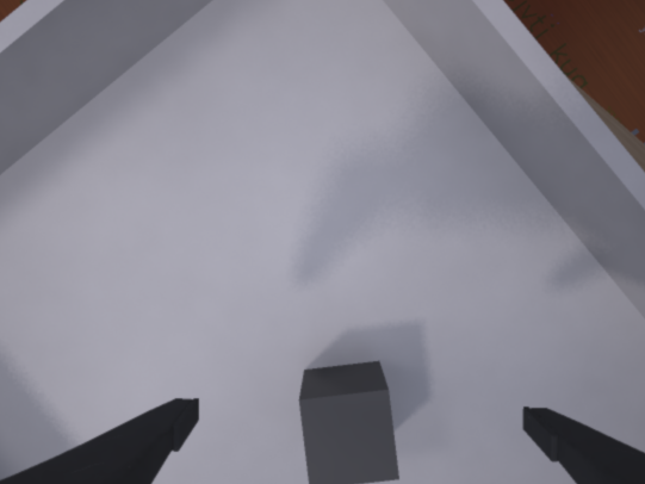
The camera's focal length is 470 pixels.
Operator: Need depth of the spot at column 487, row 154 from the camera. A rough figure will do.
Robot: 21 cm
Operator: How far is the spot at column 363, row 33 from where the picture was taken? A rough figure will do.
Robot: 20 cm
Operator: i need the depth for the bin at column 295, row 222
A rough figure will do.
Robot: 21 cm
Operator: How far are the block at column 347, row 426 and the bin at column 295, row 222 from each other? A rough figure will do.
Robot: 8 cm
